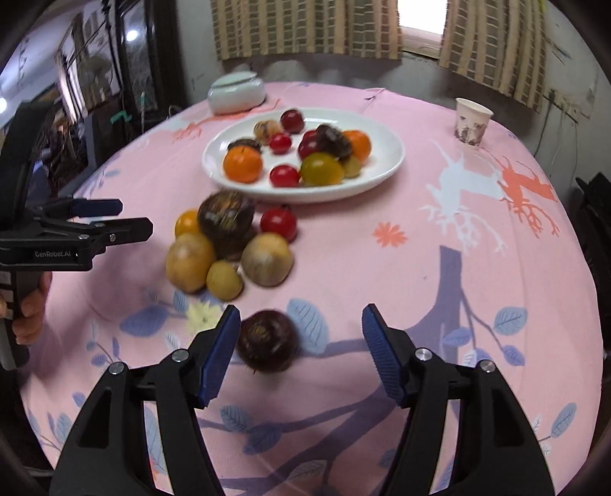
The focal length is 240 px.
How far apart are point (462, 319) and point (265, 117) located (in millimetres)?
386

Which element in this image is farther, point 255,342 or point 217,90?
point 217,90

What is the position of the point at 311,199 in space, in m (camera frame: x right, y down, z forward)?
(0.008, -0.044, 0.204)

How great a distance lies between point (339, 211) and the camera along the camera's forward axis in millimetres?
228

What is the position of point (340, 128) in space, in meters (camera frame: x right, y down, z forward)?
(0.059, -0.190, 0.332)

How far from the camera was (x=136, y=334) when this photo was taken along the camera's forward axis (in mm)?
152

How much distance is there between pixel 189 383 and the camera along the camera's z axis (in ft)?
0.21

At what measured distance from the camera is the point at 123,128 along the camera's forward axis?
1212 millimetres

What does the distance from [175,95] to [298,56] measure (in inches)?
32.89

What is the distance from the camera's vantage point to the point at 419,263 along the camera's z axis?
0.18 m

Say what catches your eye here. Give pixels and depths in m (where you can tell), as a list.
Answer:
- lone dark passion fruit (269, 345): 0.131 m
- paper cup (471, 120): 0.273 m
- white plate (393, 160)

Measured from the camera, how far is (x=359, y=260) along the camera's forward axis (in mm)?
191

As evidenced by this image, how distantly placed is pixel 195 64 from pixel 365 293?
5.371ft

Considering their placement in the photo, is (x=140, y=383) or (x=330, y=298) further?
(x=330, y=298)

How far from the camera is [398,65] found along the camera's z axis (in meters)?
0.70

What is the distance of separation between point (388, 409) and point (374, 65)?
1.14 metres

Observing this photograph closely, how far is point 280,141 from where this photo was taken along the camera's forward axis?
27.6cm

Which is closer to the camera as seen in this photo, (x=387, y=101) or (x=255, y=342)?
(x=255, y=342)
